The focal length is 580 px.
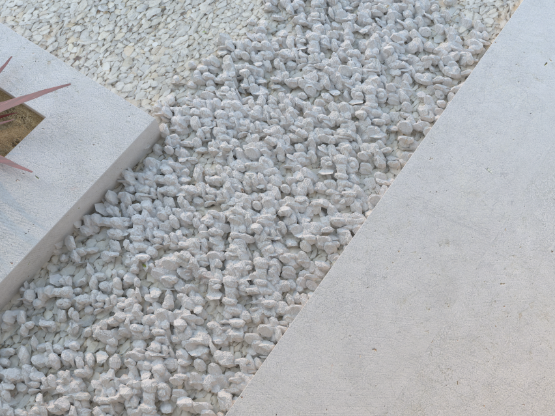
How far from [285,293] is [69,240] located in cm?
76

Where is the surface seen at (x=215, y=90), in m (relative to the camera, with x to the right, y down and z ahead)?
(-0.24, -0.45, 2.28)

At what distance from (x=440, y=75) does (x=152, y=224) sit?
4.16ft

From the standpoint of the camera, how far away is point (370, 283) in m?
1.88

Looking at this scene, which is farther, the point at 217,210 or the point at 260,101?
the point at 260,101

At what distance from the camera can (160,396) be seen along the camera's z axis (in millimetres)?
1757

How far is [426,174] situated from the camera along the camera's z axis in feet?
6.74

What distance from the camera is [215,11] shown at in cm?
250

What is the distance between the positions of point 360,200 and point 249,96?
0.63m

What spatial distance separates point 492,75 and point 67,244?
170 centimetres

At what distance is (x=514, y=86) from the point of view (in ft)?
7.27

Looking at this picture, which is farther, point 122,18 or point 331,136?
point 122,18

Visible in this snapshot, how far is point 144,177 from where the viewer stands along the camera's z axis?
2.10 meters

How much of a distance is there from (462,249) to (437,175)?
0.29 m

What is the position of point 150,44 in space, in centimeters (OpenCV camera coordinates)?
(-52, -67, 243)

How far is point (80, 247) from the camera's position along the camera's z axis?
2027 mm

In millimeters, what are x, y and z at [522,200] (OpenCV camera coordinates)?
(861, -28, 1998)

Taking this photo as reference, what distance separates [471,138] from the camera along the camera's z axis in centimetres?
212

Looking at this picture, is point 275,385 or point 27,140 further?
point 27,140

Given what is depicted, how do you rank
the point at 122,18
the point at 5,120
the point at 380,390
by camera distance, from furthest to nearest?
the point at 122,18 → the point at 5,120 → the point at 380,390

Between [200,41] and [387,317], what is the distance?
137cm

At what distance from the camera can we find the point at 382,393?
1715mm

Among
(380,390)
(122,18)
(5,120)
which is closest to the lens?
(380,390)
